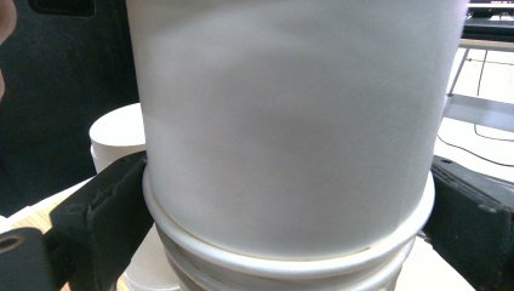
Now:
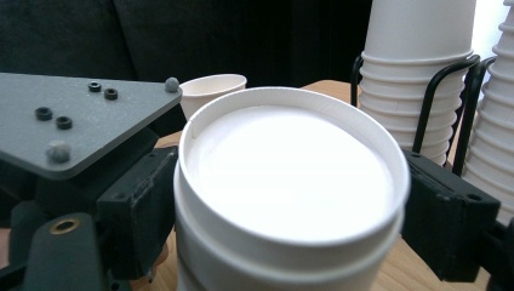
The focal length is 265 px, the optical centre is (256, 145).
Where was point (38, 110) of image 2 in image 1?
out of view
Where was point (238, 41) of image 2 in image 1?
[112, 57]
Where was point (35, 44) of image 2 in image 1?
out of view
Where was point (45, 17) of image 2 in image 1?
out of view
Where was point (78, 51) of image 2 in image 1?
out of view
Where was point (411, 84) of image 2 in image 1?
out of view
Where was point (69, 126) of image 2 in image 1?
out of view
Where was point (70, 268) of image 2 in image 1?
on the gripper
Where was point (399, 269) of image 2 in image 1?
out of view
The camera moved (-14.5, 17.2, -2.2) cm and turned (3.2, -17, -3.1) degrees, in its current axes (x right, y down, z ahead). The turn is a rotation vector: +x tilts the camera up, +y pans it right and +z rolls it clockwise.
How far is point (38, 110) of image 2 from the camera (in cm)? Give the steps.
Same point in image 1: out of view, so can't triangulate
Estimated depth ≈ 8.3 cm
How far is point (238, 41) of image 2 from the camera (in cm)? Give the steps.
Same point in image 1: (112, 57)
Lens distortion: small
Corrected for the turn = (112, 57) rotated by (-3.2, 17, 3.1) degrees = (207, 76)
Disparity in y = 76 - 41 = 35 px
Pixels from centre = 76 - 145 = -69 px
Depth = (focal length × move down - pixels from centre × move ahead) / disparity = (265 × 17.2 - (-69) × (-2.2)) / 35 = (4558 - 151.8) / 35 = 4406.2 / 35 = 125.9 cm
